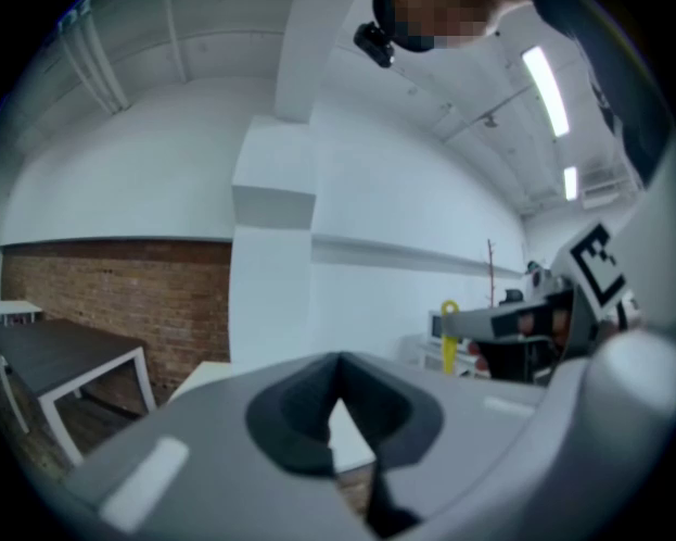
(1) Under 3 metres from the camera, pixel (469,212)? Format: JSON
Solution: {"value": true}
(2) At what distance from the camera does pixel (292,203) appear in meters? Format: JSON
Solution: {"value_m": 0.725}
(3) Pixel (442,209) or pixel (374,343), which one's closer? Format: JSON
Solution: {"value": "pixel (374,343)"}
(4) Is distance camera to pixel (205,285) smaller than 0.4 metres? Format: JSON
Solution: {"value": false}
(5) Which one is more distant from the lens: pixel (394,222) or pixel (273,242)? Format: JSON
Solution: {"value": "pixel (394,222)"}
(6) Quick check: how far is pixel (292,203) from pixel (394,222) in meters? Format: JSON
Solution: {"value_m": 0.711}
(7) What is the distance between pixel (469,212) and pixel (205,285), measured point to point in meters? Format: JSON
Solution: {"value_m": 2.518}
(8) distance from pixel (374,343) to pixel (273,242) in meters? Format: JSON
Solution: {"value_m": 0.943}
